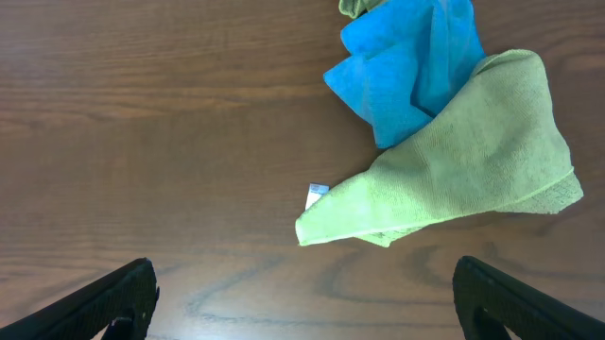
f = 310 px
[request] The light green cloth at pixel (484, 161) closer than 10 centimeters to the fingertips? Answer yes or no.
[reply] No
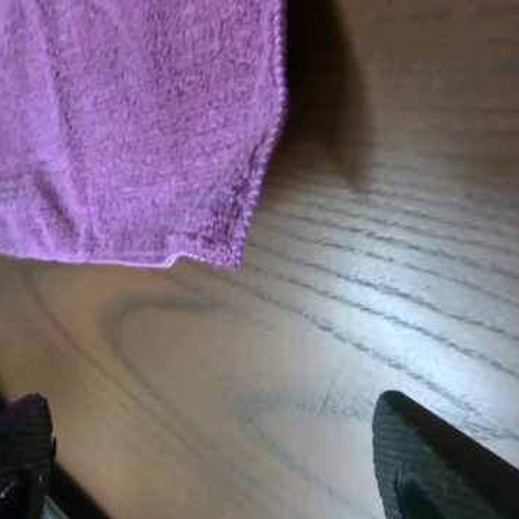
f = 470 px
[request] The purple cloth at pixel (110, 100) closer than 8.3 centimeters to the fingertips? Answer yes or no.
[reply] No
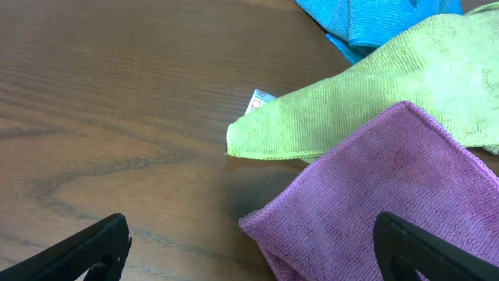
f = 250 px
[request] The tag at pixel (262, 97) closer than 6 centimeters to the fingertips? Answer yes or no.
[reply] No
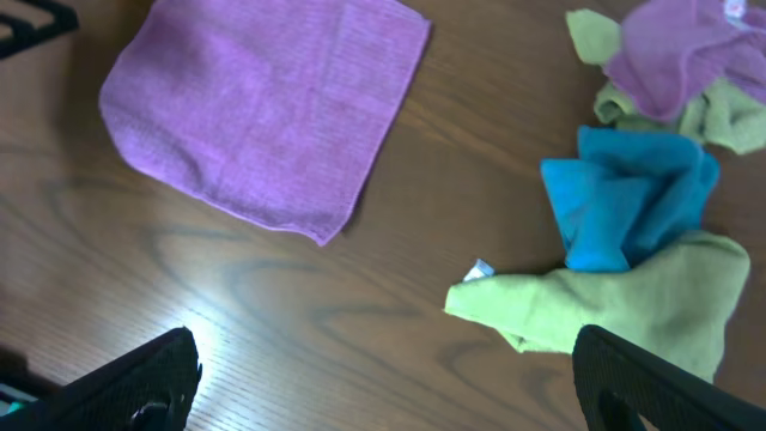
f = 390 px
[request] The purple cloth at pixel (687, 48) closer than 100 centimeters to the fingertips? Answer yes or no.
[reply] Yes
